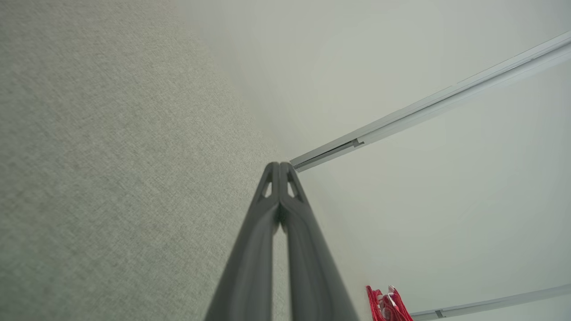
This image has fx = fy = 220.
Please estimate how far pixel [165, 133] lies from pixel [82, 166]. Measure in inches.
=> approx. 3.0 inches
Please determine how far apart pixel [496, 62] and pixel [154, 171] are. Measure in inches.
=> approx. 32.1 inches
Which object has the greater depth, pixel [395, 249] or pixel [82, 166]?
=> pixel [395, 249]
